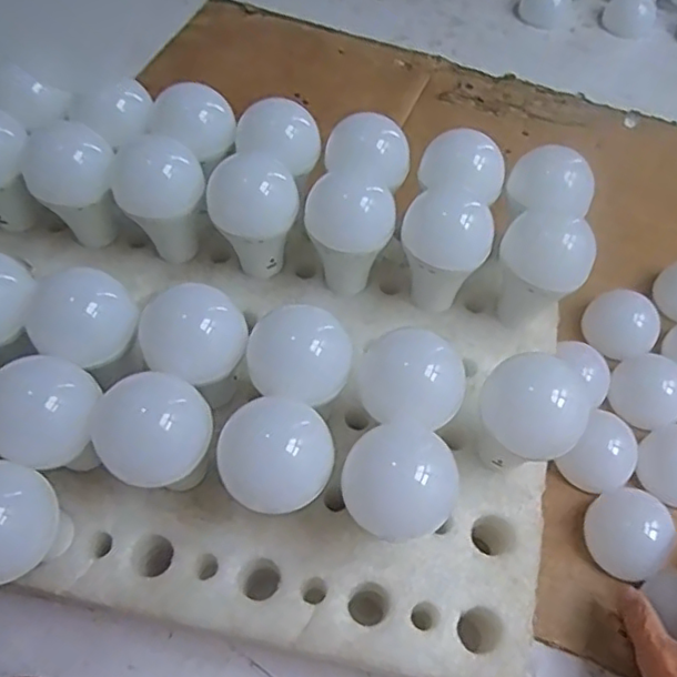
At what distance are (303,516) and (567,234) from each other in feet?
0.880

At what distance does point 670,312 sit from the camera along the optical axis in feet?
1.966

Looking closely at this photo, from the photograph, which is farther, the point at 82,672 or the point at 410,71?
the point at 410,71

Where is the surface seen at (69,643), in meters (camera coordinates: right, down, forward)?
(-0.185, 0.211, 0.462)

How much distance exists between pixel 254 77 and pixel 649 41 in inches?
20.39

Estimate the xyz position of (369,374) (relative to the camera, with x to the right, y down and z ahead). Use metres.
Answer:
(0.019, 0.023, 0.410)

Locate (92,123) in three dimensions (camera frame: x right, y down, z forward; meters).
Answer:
(-0.189, -0.165, 0.539)

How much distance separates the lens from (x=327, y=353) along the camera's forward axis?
1.359ft

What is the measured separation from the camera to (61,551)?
43.1 centimetres

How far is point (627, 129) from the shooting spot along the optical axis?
0.769 m

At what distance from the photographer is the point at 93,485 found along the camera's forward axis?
455mm

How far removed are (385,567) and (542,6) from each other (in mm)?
798

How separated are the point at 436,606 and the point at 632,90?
708 millimetres

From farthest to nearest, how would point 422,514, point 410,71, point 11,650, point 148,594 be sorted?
point 410,71, point 11,650, point 148,594, point 422,514

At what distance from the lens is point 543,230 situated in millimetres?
471

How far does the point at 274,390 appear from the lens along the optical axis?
398mm

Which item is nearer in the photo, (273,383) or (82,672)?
(273,383)

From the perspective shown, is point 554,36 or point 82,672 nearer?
point 82,672

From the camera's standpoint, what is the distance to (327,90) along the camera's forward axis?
80.6 cm

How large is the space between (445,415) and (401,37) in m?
0.661

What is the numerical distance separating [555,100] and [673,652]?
63.0 cm

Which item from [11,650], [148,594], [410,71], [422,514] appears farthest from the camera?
[410,71]

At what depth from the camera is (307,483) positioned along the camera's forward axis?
0.380 m
